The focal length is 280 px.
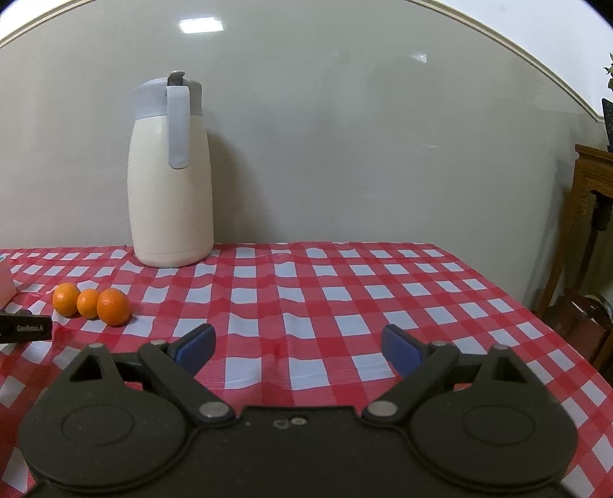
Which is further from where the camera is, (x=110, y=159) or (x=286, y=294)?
(x=110, y=159)

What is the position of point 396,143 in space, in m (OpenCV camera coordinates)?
(0.181, -0.218, 0.478)

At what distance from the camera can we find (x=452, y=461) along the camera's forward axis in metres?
0.04

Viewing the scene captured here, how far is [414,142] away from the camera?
1.581 ft

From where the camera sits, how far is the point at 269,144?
1.481 ft

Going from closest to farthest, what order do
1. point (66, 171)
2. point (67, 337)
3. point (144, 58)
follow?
point (67, 337) → point (144, 58) → point (66, 171)

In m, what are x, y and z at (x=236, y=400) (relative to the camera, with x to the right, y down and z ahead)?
(-0.045, 0.099, 0.182)

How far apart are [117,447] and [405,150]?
563mm

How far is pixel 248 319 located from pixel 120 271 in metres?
0.21

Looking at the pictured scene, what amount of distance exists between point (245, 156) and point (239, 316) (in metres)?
0.29

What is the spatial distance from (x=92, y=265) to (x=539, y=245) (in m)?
1.10

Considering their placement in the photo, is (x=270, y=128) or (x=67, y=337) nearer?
(x=67, y=337)

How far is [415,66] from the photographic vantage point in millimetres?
423

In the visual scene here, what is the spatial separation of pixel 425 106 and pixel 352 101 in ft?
0.51

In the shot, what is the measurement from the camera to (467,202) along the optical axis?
0.55 m

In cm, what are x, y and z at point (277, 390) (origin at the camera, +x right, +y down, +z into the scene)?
(-1.5, 9.5, 19.3)

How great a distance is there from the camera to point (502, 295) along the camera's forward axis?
1.094 feet

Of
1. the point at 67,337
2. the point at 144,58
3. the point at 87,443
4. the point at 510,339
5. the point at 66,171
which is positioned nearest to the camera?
the point at 87,443

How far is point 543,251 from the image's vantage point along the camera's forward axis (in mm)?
658

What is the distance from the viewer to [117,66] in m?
0.35

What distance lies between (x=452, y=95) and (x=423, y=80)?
7.6 centimetres

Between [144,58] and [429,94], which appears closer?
[144,58]

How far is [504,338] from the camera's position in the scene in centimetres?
24.6
